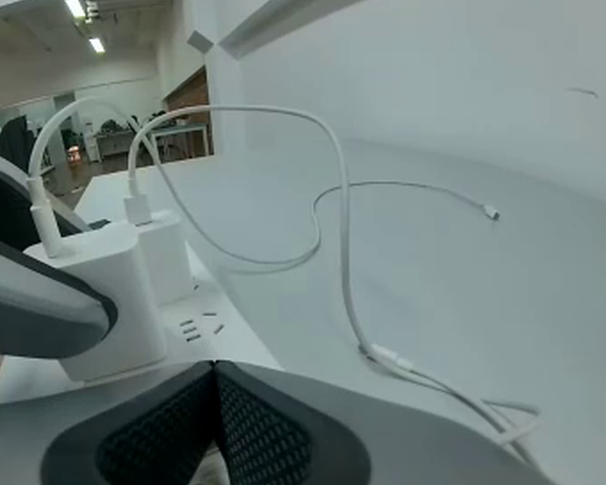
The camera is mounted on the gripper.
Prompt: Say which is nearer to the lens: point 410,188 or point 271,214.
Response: point 271,214

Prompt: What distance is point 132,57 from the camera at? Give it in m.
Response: 3.85

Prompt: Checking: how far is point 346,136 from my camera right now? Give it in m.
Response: 1.28

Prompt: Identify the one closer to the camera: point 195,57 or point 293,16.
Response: point 293,16

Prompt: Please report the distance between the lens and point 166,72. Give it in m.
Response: 4.10

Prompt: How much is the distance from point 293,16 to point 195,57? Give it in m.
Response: 2.31

